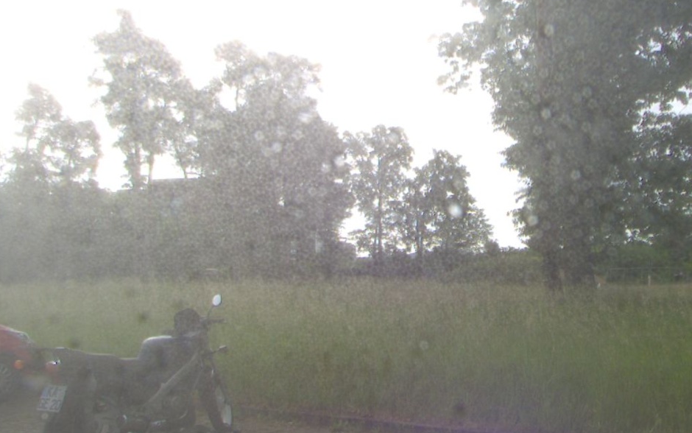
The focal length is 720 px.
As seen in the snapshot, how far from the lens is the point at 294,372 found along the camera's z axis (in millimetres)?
8054

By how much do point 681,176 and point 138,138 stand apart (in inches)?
1563

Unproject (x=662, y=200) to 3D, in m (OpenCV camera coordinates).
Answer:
(12.13, -0.61, 27.02)

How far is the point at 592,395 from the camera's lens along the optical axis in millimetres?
6319

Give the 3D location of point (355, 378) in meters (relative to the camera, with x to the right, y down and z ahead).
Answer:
(0.12, 1.69, 7.78)

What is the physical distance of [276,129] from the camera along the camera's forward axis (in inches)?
2187

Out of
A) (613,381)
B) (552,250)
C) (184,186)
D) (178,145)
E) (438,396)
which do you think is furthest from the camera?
(184,186)

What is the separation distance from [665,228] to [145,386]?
2257cm

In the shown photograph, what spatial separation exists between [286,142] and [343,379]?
52.1 meters

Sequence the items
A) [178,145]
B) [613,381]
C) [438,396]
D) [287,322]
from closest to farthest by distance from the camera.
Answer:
[613,381]
[438,396]
[287,322]
[178,145]

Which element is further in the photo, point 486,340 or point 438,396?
point 486,340

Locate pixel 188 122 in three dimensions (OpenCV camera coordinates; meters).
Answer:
(-14.86, -8.50, 71.17)

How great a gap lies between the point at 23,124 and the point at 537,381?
79.8 metres

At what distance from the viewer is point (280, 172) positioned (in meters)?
63.8

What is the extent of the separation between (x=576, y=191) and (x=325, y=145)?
3547cm

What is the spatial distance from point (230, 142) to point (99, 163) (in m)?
22.6

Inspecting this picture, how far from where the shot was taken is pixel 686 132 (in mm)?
26467

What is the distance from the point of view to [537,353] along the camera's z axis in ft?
25.2

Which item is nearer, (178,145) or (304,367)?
(304,367)

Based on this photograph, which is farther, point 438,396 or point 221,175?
point 221,175

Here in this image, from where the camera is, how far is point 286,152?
194ft

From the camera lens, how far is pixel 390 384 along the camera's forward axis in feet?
24.6

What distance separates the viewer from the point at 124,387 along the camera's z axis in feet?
19.3
